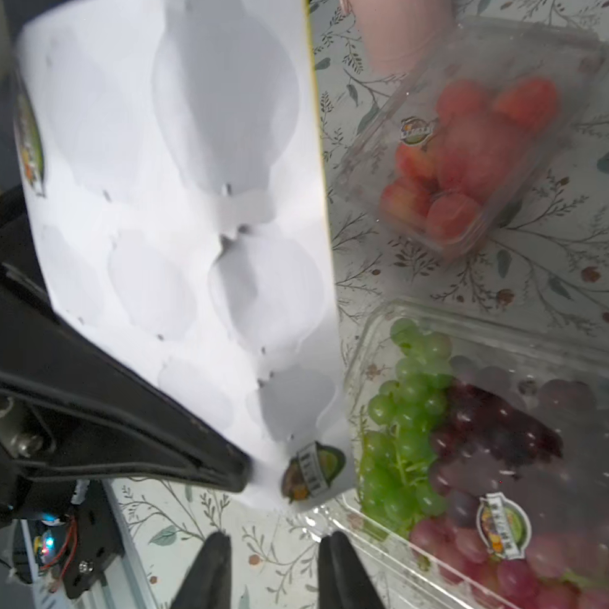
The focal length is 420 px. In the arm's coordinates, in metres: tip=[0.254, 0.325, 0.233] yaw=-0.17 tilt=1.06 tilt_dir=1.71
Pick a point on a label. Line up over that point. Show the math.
Label: pixel (504, 523)
Going straight down, the gripper lands at: (439, 566)
Error right in the image ≈ 0.040 m
Error up in the image ≈ 0.015 m
Image right, in the arm's axes = (cos(yaw), sin(yaw)) = (cos(-0.17), sin(-0.17)) = (0.986, -0.169)
Image up, in the arm's axes = (-sin(yaw), cos(yaw)) = (0.169, 0.986)
Move = error right × image right + error up × image up = 0.040 × (0.986, -0.169) + 0.015 × (0.169, 0.986) = (0.042, 0.008) m
Target = tip + move = (0.254, 0.325) + (0.042, 0.008) = (0.296, 0.333) m
Distance to move = √(0.042² + 0.008²) = 0.043 m
Already lined up (within 0.02 m)? 0.043 ≥ 0.02, so no
